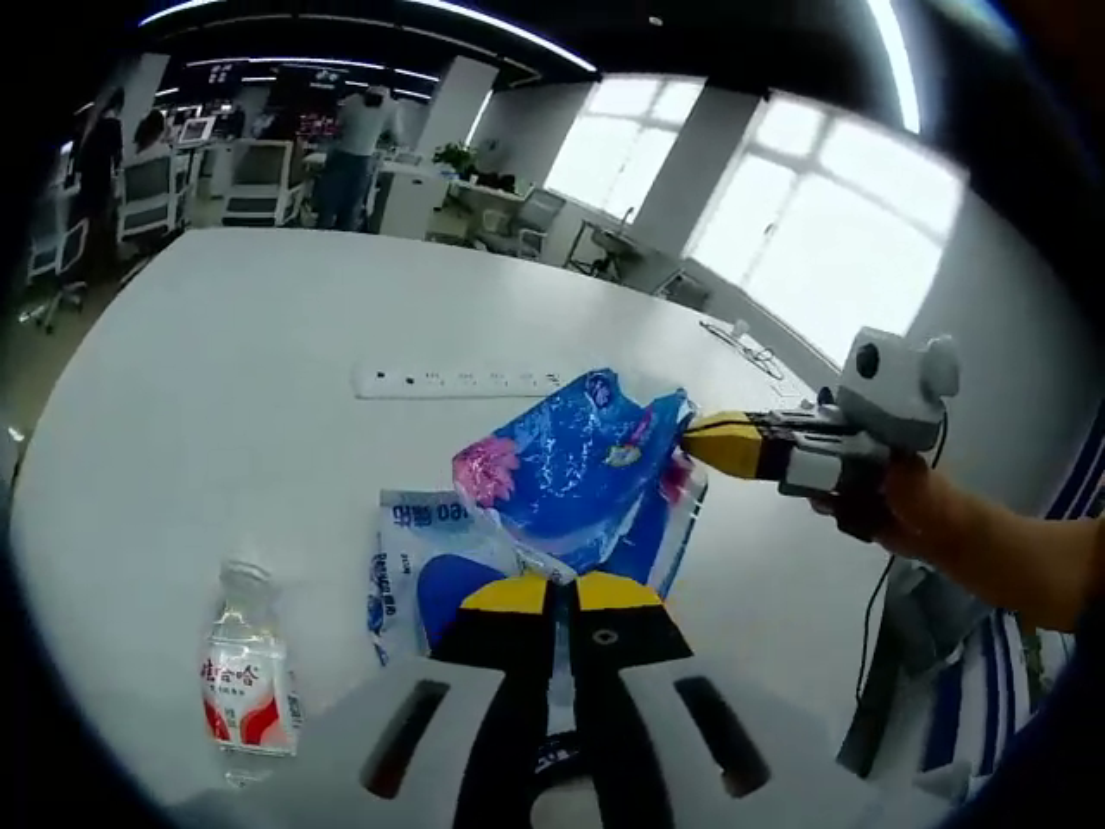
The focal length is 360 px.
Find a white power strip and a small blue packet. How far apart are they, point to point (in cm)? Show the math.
White power strip: pixel (373, 384), depth ≈ 34.1 cm
Small blue packet: pixel (561, 479), depth ≈ 14.2 cm
Offset in the image plane ≈ 20.2 cm
Depth offset = 34.1 - 14.2 = 19.9 cm
Straight-line distance = √(offset in the image plane² + depth offset²) = √(20.2² + 19.9²) = 28.4 cm
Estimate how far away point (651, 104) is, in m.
2.660
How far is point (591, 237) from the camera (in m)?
2.855
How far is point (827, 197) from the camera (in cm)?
165.4
